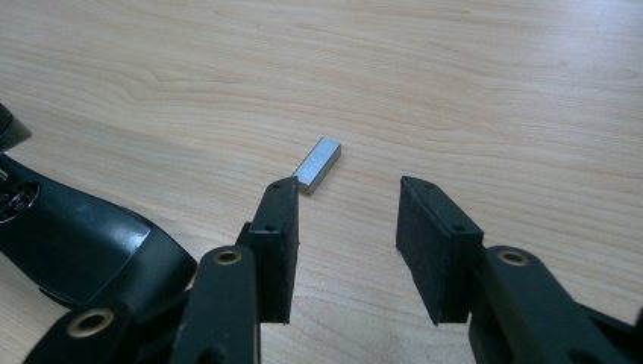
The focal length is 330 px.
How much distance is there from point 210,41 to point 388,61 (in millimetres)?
157

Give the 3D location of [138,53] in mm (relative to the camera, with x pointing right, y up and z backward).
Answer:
(-159, 112, -286)

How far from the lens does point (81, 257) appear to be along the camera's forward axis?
0.153 m

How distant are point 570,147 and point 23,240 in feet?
0.973

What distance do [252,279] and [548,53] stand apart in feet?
0.925

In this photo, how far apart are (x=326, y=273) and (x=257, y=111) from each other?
0.126 metres

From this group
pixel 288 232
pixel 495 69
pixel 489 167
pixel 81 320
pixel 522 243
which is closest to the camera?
pixel 81 320

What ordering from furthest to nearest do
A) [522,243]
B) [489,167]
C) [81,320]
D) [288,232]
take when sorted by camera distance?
[489,167]
[522,243]
[288,232]
[81,320]

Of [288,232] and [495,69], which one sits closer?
[288,232]

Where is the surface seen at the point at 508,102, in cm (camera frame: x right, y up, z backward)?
(12.4, 5.2, -21.6)

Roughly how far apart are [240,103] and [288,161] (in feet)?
0.223

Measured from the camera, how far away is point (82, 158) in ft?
0.699

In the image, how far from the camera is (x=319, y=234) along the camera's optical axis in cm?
16.7

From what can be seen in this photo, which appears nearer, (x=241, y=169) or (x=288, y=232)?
(x=288, y=232)

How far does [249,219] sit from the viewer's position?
175 mm

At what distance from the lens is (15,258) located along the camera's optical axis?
0.156 metres

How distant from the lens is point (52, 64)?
0.938ft

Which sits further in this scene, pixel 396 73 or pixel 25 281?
pixel 396 73

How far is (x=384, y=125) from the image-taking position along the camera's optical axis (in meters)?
0.211

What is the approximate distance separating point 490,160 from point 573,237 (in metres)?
0.056

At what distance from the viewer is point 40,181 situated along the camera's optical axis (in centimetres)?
18.2

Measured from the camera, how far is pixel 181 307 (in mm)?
65

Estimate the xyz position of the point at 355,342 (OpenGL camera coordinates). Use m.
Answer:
(0.014, -0.066, -0.136)
